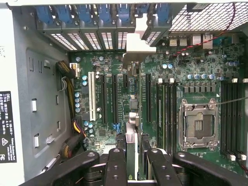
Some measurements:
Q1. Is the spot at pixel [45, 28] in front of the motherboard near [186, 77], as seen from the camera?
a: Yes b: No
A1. a

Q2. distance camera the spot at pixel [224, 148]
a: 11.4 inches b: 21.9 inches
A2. a

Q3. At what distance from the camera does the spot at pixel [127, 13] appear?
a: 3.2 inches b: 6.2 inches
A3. b

